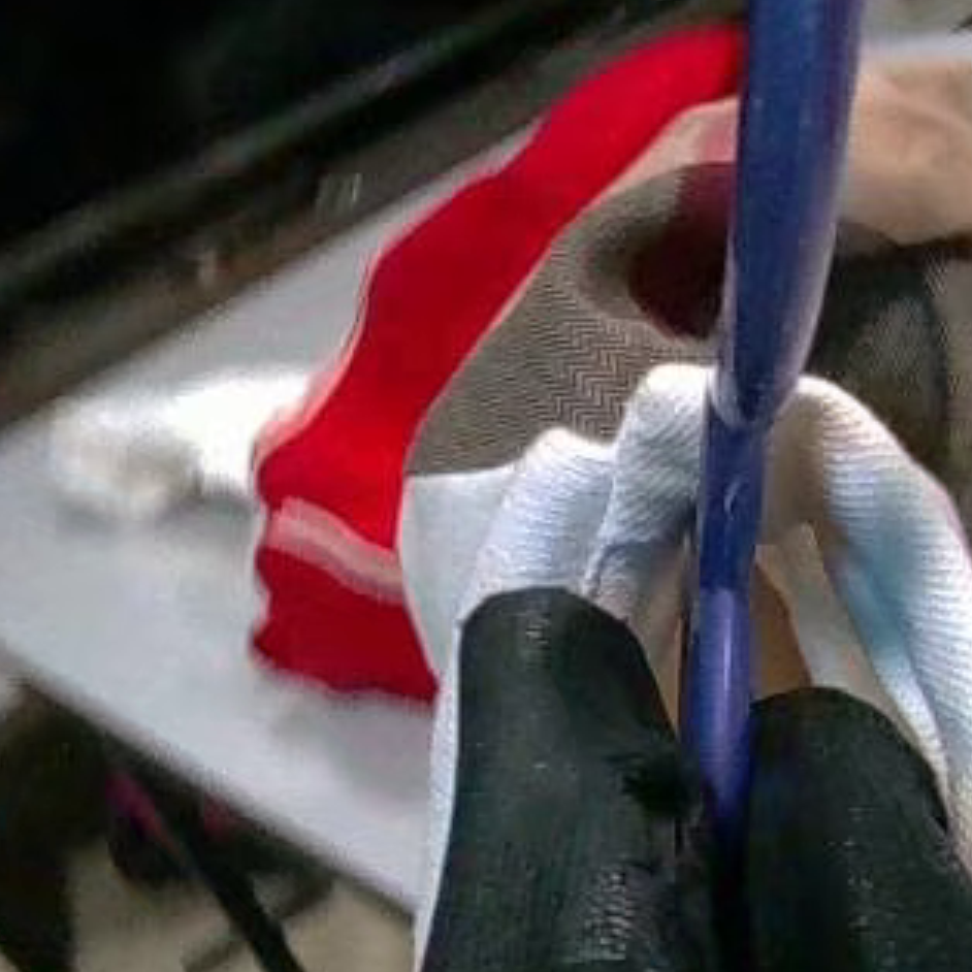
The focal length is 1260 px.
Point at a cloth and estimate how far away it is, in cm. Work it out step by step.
Position in the image: (323, 642)
Edges: (295, 671), (591, 78)
Size in the image = √((591 - 295)² + (671 - 78)²) = 663 px
Actual size ≈ 21.5 cm
Distance = focal length × actual size / size in the image = 1260 × 21.5 / 663 = 40.9 cm
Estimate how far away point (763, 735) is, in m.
0.088
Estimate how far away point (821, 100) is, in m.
0.069
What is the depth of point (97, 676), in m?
0.460
